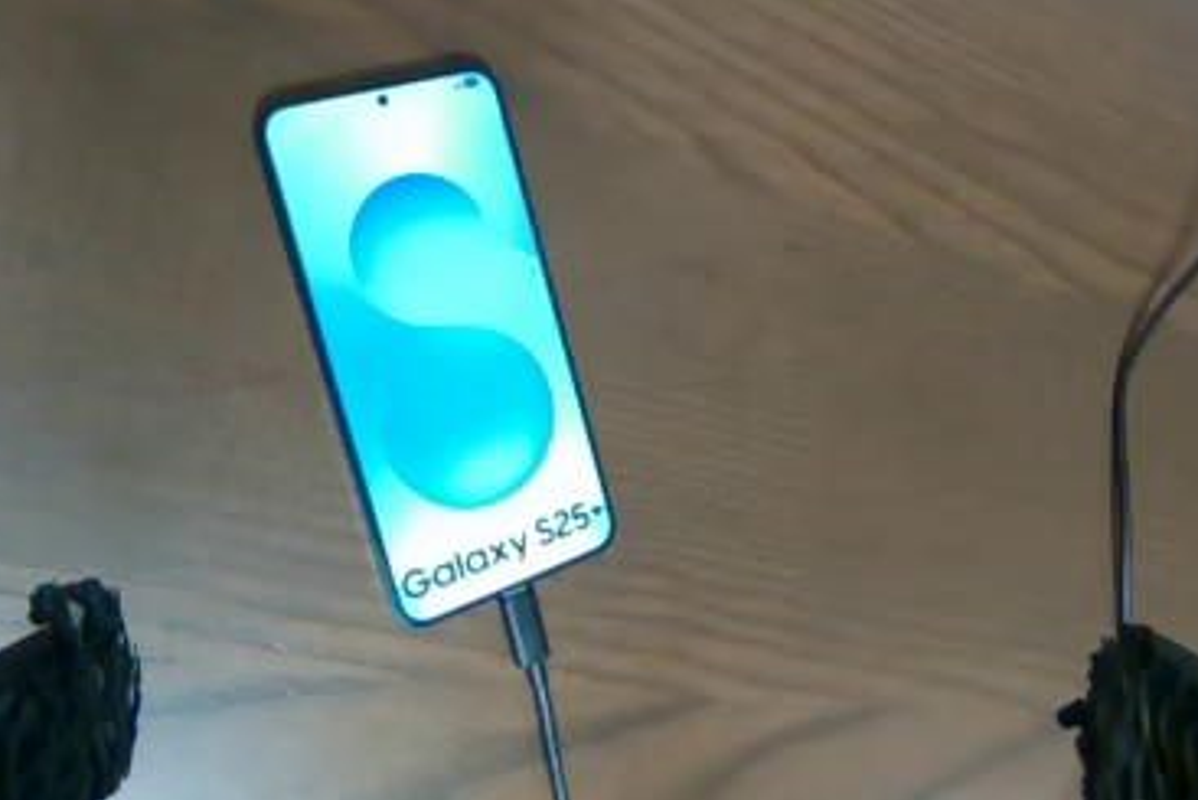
Judging from the image, the phone at pixel (386, 142) is about 16.0cm long.
For the phone at pixel (386, 142), the width is 7.2cm.
From the lens, the phone at pixel (386, 142) is about 30.8cm away.
